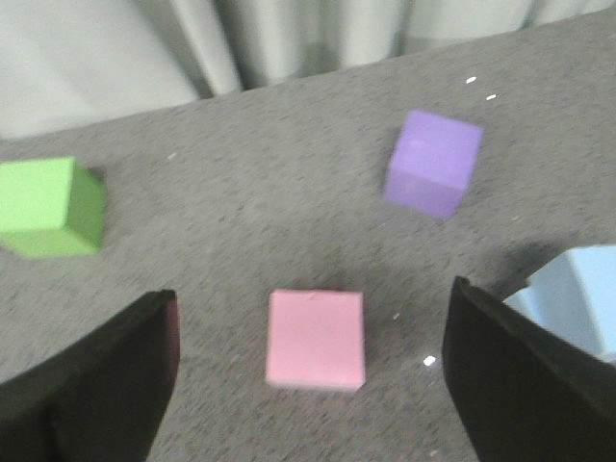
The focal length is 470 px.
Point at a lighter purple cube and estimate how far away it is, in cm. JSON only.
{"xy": [437, 148], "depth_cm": 37.0}
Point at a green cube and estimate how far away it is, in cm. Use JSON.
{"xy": [52, 201], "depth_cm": 36.0}
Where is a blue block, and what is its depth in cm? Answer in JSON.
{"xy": [568, 297], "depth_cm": 27.7}
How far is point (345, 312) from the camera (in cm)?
31.9
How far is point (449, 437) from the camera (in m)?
0.34
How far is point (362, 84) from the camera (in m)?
0.47
